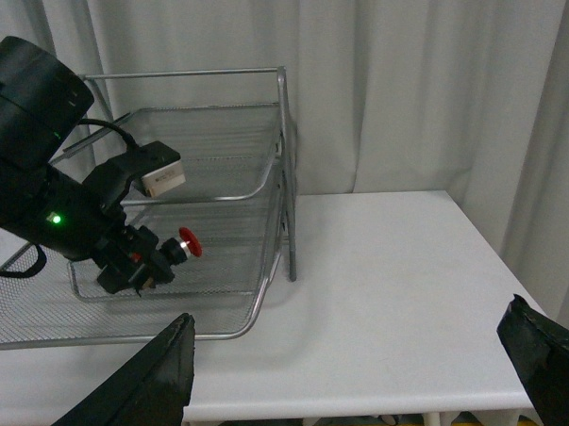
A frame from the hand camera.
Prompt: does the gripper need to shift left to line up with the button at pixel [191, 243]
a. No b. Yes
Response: b

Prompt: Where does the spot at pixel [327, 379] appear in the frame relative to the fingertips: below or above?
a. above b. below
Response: b

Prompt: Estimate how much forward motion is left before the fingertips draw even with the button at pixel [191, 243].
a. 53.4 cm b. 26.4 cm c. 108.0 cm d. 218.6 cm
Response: b

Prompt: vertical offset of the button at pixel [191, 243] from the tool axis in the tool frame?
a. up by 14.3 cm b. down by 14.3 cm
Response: b

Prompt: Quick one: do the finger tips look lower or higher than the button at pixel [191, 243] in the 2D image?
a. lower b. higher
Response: a

